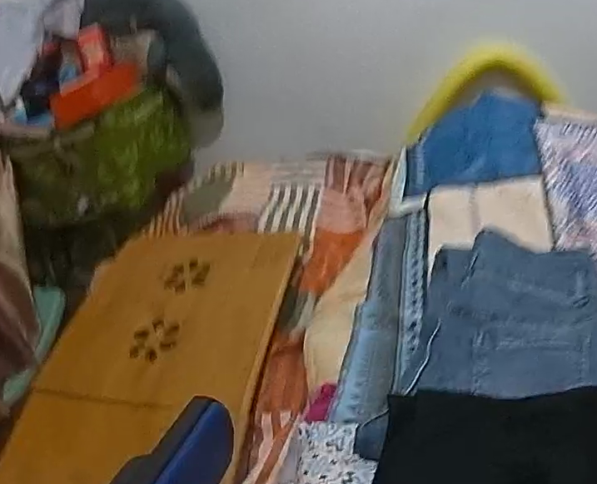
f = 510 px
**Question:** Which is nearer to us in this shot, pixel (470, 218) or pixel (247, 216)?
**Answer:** pixel (470, 218)

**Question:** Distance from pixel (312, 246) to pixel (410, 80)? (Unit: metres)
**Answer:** 0.831

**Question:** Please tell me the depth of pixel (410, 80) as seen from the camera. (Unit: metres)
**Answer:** 1.484

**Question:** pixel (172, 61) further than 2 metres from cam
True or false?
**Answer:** false

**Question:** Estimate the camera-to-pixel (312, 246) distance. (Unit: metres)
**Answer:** 0.895

